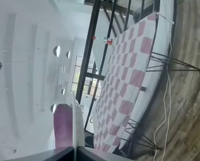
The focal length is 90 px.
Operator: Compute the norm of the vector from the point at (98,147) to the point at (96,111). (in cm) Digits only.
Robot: 49
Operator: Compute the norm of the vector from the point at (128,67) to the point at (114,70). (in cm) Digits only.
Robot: 27
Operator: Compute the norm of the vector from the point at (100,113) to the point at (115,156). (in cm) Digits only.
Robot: 94
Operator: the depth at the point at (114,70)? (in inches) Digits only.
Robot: 34
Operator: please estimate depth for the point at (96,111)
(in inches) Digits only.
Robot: 46
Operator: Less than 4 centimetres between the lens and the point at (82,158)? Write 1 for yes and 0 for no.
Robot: 0
